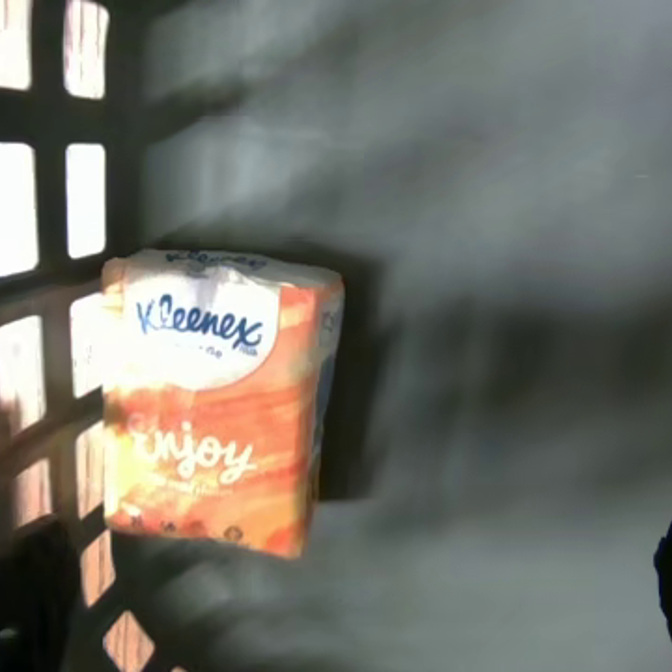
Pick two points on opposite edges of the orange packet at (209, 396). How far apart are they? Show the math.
Real size ~ 5.2 cm
Endpoints: (105, 381), (321, 413)
Apparent size = sqrt((321 - 105)**2 + (413 - 381)**2) = 218 px
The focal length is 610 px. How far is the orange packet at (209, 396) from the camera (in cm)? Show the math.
Depth = focal length * real size / apparent size = 610 * 5.2 / 218 = 14.6 cm
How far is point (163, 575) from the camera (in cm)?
18.8
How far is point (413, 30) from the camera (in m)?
0.14
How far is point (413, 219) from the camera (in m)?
0.15
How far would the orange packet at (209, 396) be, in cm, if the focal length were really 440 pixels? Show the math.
Depth = focal length * real size / apparent size = 440 * 5.2 / 218 = 10.5 cm
